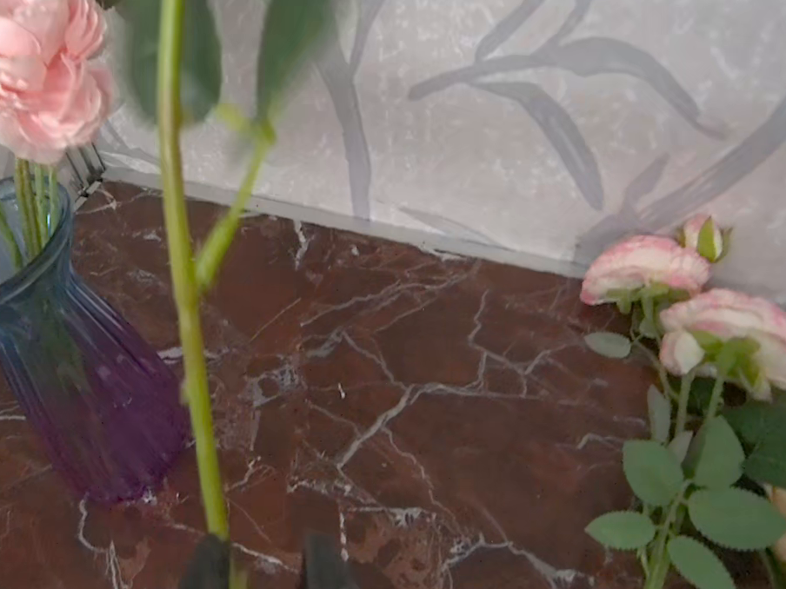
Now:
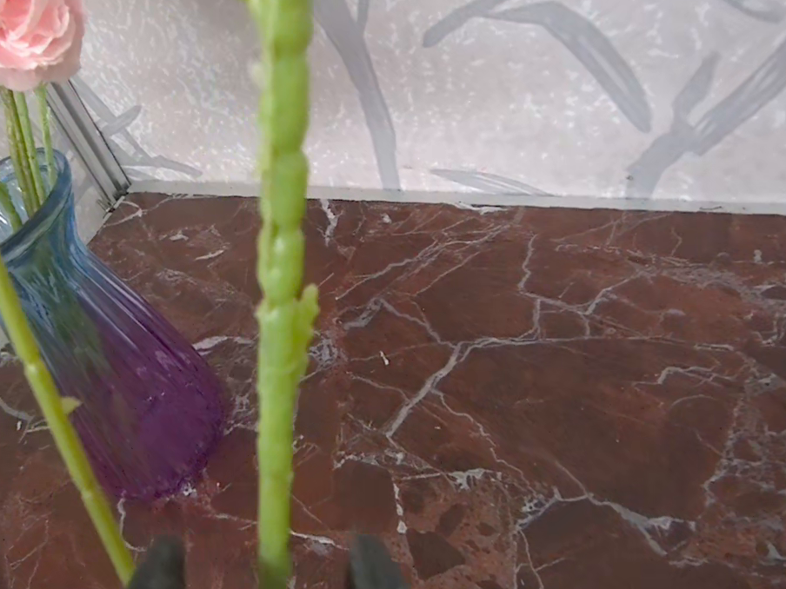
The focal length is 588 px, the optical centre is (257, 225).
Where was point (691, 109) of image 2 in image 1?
[639, 197]
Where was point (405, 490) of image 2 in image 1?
[350, 520]
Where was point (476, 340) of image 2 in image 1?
[425, 384]
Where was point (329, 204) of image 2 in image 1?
[302, 227]
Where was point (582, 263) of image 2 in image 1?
[527, 324]
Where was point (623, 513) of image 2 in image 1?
[536, 563]
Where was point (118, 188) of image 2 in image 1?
[92, 173]
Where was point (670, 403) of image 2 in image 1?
[587, 467]
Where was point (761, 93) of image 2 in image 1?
[700, 195]
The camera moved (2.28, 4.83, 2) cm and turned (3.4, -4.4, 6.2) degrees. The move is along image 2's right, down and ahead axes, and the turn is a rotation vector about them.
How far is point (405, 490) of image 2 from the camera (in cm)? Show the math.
Same point in image 1: (350, 520)
Lens distortion: small, but non-square pixels can throw off triangulation
Depth by eye ≈ 35.2 cm
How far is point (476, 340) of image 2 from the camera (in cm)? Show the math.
Same point in image 1: (425, 384)
Lens distortion: small, but non-square pixels can throw off triangulation
Depth by eye ≈ 40.7 cm
